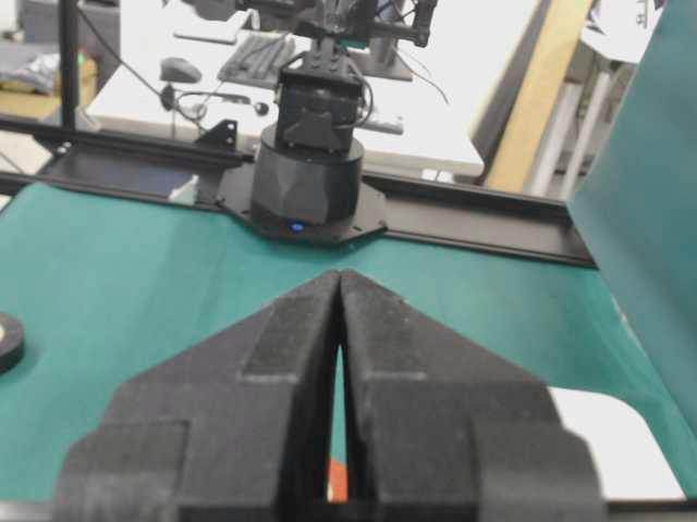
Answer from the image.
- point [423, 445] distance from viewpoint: 0.078 meters.
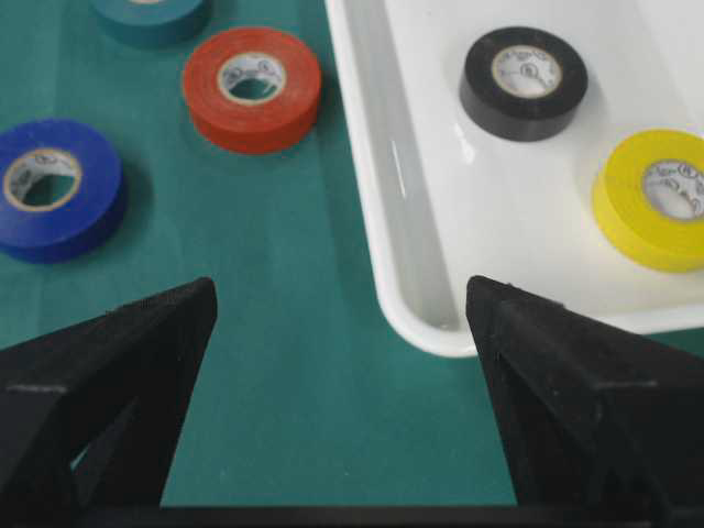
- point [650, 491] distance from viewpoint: 0.079 meters.
